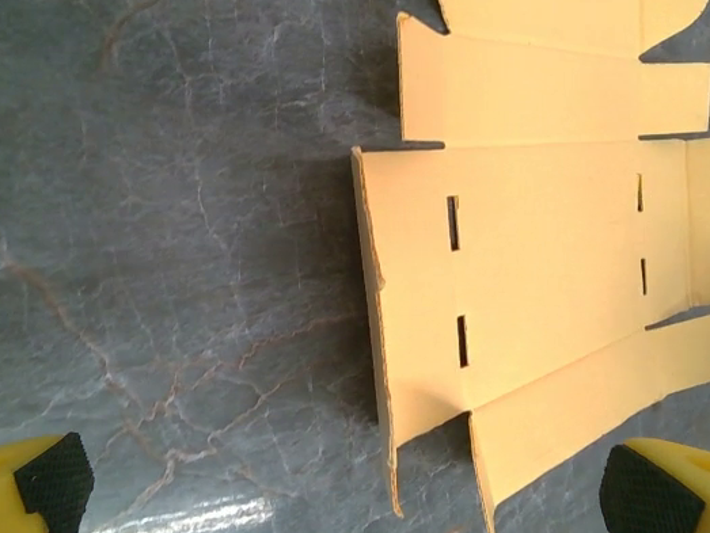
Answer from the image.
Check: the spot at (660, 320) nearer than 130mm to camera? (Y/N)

N

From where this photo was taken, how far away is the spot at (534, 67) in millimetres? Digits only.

222

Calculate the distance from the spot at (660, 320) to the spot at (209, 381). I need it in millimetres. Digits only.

261

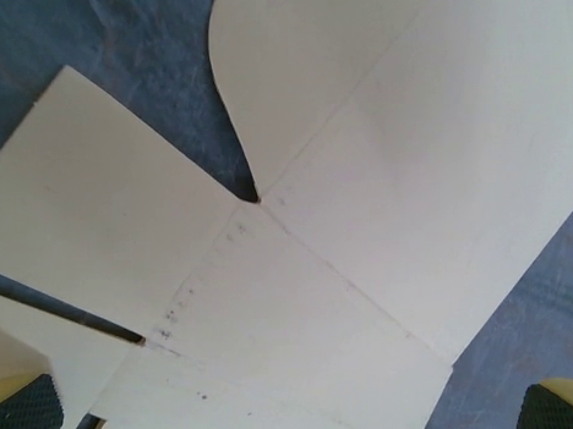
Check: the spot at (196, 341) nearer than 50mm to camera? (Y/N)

N

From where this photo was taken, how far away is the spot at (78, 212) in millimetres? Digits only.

88

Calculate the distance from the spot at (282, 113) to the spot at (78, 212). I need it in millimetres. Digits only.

50

